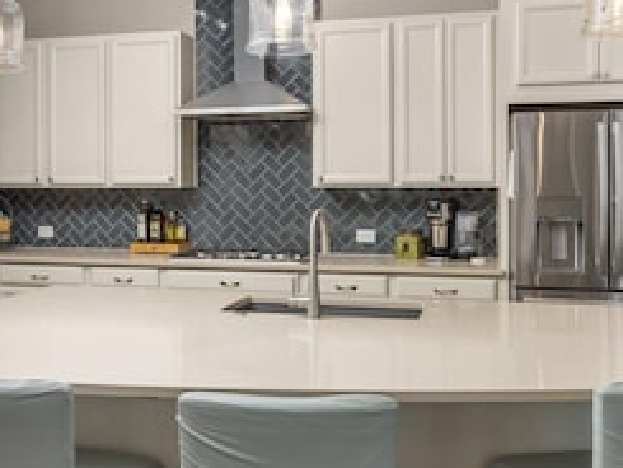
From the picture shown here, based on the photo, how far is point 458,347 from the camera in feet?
7.00

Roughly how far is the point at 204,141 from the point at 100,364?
3447mm

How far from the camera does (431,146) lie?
179 inches

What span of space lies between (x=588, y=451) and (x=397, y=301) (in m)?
0.98

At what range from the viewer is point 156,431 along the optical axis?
6.73ft

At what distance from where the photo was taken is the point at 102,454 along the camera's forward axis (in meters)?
2.04

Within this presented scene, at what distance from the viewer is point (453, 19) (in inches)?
176

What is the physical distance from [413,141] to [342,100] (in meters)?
0.48

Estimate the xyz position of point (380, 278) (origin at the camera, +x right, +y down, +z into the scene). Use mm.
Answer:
(366, 239, 4398)

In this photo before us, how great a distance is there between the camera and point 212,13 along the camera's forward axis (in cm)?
514

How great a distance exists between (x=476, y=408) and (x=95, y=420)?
994 millimetres

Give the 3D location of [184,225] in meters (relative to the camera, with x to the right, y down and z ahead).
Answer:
(-0.87, -0.07, 5.28)

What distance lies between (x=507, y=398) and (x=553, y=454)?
479 millimetres

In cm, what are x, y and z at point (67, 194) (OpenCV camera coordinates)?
(-172, -28, 543)

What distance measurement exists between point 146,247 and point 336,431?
12.3 feet

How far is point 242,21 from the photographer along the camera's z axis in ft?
16.0

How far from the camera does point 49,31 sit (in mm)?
5410

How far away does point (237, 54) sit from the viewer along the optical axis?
16.2 feet

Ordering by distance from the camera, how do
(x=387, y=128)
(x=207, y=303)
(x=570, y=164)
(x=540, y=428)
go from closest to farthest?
1. (x=540, y=428)
2. (x=207, y=303)
3. (x=570, y=164)
4. (x=387, y=128)

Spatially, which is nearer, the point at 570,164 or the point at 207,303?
the point at 207,303

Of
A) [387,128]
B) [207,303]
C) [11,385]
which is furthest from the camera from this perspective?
[387,128]

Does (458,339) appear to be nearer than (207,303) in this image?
Yes
